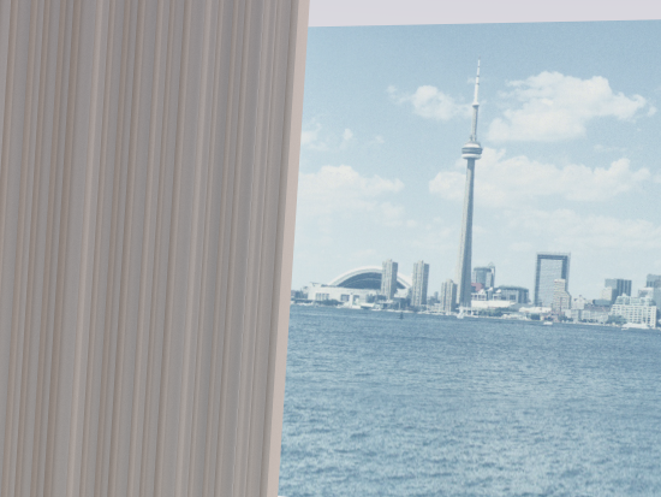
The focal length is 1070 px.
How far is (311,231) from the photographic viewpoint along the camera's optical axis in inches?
1314

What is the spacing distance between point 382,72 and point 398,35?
1.20 m

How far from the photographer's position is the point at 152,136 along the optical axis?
6.88 feet

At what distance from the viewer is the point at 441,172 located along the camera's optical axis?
105ft

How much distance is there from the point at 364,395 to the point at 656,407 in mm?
8614

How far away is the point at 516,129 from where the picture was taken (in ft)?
103

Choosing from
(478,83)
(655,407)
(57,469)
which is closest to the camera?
(57,469)

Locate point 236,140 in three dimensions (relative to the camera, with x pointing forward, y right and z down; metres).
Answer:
(2.16, -0.19, -0.22)

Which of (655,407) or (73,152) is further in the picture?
(655,407)

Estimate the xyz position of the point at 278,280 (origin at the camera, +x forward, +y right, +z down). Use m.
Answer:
(2.13, -0.10, 0.07)

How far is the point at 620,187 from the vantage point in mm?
30425

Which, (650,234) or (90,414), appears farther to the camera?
(650,234)

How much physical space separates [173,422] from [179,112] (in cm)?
61

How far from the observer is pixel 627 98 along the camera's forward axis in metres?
30.5

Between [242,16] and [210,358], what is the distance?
0.68 meters

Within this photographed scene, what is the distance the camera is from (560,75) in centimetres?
3122

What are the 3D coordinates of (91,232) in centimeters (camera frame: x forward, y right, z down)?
(208, -46, -3)

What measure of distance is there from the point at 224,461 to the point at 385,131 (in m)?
31.0

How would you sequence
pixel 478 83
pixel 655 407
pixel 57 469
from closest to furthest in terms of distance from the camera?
pixel 57 469, pixel 655 407, pixel 478 83

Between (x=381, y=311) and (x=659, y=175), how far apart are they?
8980 mm

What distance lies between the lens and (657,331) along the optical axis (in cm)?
2977

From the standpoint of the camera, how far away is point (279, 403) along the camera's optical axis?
2151mm
